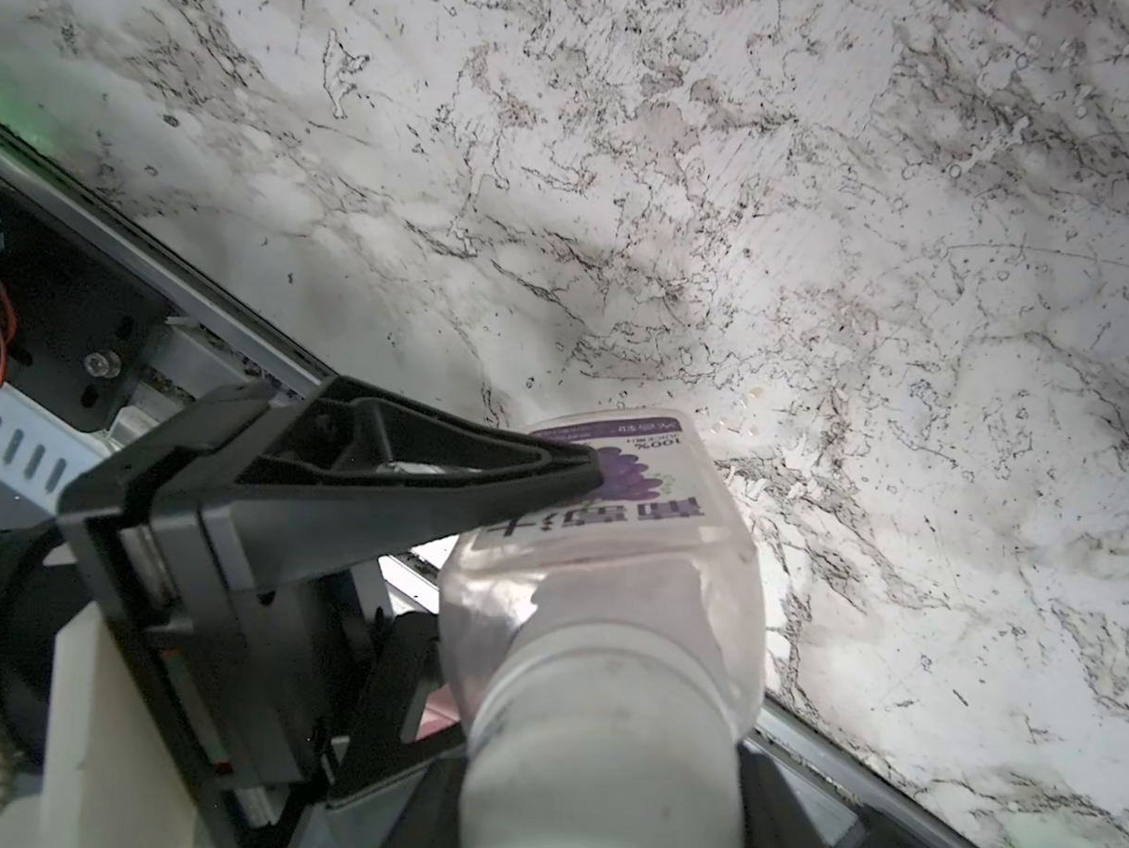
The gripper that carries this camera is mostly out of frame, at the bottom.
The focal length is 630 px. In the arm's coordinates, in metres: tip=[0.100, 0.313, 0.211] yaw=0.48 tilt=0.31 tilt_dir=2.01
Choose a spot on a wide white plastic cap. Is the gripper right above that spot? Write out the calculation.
Wide white plastic cap: pixel (607, 830)
Where the gripper would land: (620, 800)
Gap right in the picture ≈ -0.001 m
Gap up in the picture ≈ 0.009 m, ignoring height (the point only appears below the landing spot because of the viewpoint)
Picture right, in the arm's axes = (cos(yaw), sin(yaw)) = (cos(0.48), sin(0.48)) = (0.887, 0.462)
Picture up, in the arm's axes = (-sin(yaw), cos(yaw)) = (-0.462, 0.887)
Move = gap right · picture right + gap up · picture up = -0.001 · (0.887, 0.462) + 0.009 · (-0.462, 0.887) = (-0.005, 0.008) m
Target = tip + move = (0.100, 0.313) + (-0.005, 0.008) = (0.095, 0.321) m
Distance to move = √((-0.005)² + 0.008²) = 0.009 m
Lined up (within 0.02 m)? 0.009 < 0.02, so yes
